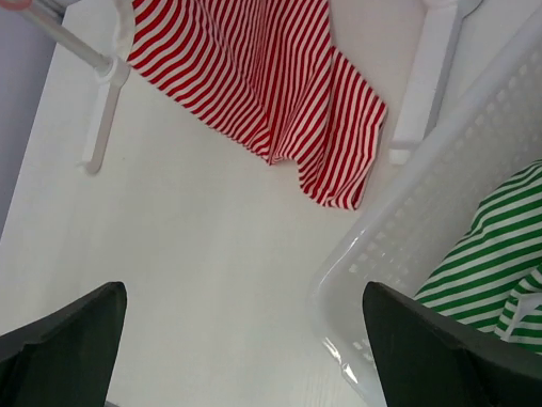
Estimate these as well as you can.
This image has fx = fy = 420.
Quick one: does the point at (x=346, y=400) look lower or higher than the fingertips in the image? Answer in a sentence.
In the image, the point at (x=346, y=400) appears lower than the fingertips.
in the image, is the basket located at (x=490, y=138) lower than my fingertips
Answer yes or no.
No.
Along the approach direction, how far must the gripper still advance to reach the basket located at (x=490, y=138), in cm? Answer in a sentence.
The remaining forward travel before the fingers are even with the basket located at (x=490, y=138) is 16.6 cm.
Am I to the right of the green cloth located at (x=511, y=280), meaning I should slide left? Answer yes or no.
no
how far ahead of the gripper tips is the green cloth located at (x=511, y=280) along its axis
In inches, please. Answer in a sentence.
The forward distance from the fingertips along the approach axis to the green cloth located at (x=511, y=280) is 3.2 in.
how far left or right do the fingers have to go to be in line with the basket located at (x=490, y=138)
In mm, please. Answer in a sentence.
Centering the tool tip on the basket located at (x=490, y=138) calls for a sideways translation of 178 mm to the right.
